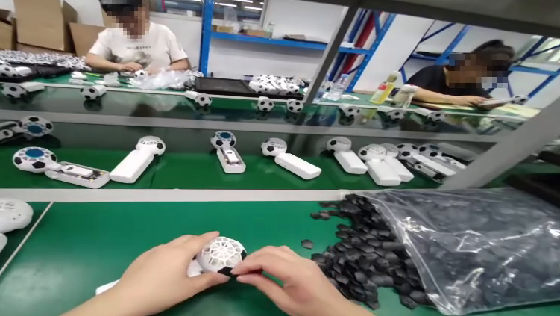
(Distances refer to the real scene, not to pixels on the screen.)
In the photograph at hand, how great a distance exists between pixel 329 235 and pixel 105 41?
1515 millimetres

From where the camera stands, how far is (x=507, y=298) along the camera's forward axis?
348mm

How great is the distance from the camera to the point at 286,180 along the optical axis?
59.6 cm

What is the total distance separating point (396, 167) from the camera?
67.4cm

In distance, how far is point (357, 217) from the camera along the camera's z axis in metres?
0.462

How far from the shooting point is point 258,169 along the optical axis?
61.2 centimetres

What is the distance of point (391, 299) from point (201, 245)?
27.3cm

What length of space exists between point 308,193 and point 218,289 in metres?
0.267

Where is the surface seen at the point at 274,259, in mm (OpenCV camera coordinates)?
(-5, 132, 225)

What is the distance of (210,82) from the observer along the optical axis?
129.3 centimetres

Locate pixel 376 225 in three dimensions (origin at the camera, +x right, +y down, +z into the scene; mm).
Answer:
(159, 155, 439)

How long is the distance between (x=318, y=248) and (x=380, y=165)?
14.92 inches

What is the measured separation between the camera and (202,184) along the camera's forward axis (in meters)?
0.488

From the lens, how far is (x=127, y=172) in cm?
39.1

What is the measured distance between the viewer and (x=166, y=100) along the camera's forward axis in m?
1.106

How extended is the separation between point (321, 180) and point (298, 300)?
0.436 meters

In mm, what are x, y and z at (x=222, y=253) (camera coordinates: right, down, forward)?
(-67, 150, 255)

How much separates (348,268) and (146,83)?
1154mm
